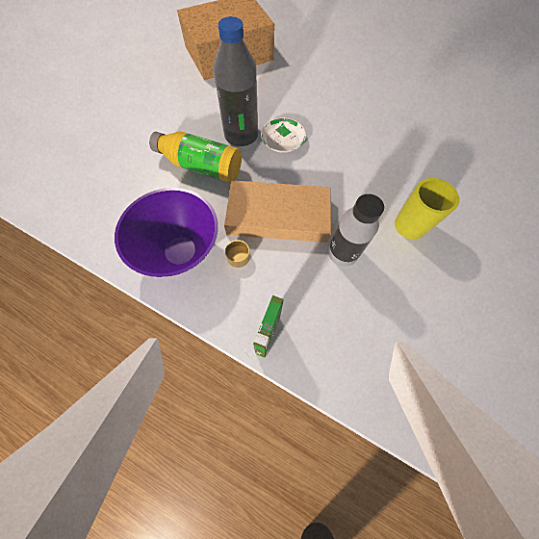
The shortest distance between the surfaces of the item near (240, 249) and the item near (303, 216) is 17 millimeters.
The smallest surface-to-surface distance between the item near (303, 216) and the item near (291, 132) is 75 millimeters.
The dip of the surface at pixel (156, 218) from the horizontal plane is 56°.
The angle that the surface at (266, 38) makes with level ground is 90°.
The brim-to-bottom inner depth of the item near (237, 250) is 15 millimeters.
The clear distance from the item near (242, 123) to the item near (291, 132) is 7 millimeters.
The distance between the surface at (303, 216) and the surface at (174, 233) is 185 millimeters.
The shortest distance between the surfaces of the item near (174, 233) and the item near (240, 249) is 23 millimeters.
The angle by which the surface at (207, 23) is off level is 0°.
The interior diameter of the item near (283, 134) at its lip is 73 millimeters.
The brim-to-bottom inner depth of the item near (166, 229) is 58 millimeters.
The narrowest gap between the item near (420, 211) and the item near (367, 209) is 64 millimeters.
